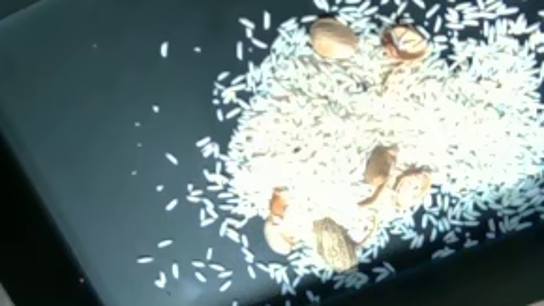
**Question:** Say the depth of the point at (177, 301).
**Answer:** 27.9 cm

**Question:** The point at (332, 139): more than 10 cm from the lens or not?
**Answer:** yes

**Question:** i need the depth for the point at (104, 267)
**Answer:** 27.7 cm

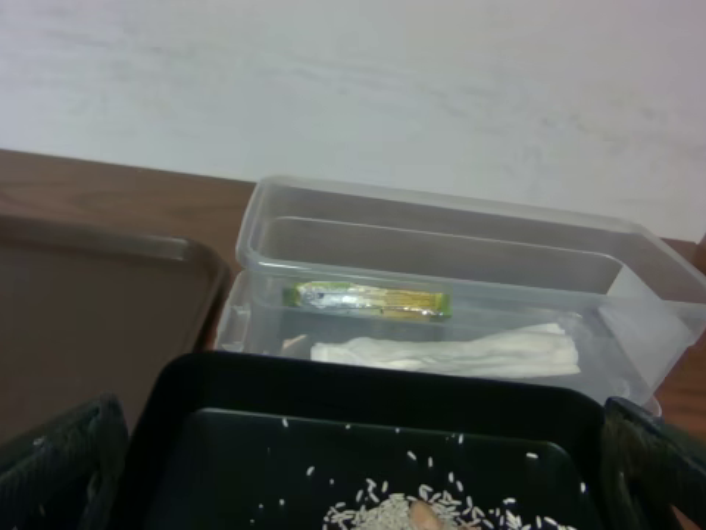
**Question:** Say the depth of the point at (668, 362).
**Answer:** 33.0 cm

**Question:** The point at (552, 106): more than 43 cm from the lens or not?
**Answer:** yes

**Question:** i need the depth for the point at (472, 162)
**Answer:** 59.2 cm

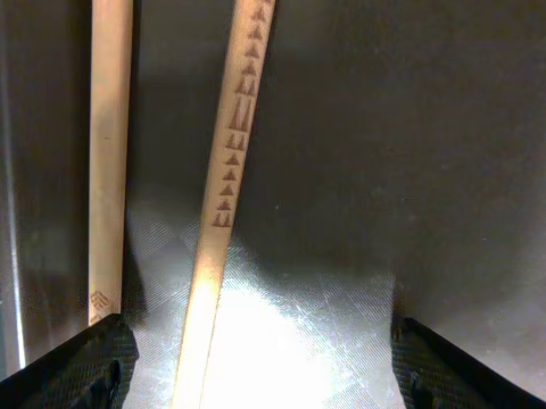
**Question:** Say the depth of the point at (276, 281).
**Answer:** 9.7 cm

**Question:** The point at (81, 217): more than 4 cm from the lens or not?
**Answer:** yes

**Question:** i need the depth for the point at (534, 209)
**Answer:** 9.0 cm

